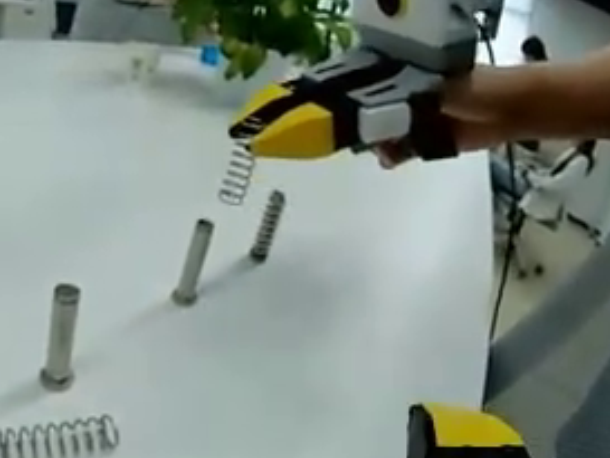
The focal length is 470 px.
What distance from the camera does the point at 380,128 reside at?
271 millimetres

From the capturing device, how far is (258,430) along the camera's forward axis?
0.752 ft

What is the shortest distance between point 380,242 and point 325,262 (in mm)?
109

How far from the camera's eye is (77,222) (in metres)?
0.338

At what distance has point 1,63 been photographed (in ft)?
2.387

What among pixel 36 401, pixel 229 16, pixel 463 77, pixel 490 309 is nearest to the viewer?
pixel 36 401

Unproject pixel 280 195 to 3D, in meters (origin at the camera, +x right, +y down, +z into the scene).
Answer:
(-0.019, -0.026, 0.375)

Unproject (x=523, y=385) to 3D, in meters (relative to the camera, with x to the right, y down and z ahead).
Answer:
(0.192, 0.128, 0.352)

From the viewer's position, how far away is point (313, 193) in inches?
22.82

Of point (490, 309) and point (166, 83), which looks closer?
point (490, 309)

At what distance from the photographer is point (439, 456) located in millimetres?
91

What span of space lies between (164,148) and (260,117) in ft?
1.048

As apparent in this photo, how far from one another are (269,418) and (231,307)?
9.7cm

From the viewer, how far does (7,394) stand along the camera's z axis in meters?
0.182

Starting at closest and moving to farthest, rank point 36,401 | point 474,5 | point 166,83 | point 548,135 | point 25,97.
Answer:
point 36,401 < point 474,5 < point 548,135 < point 25,97 < point 166,83

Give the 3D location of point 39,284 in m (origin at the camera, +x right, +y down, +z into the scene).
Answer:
(-0.162, 0.038, 0.259)

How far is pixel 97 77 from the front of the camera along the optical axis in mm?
815

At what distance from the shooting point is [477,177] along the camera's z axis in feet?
3.391

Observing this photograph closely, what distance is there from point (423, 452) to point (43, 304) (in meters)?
0.234

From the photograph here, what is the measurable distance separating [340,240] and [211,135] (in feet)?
0.969

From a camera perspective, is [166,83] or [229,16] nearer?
[229,16]

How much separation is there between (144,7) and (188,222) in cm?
127.4

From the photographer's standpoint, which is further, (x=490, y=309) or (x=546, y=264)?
(x=546, y=264)
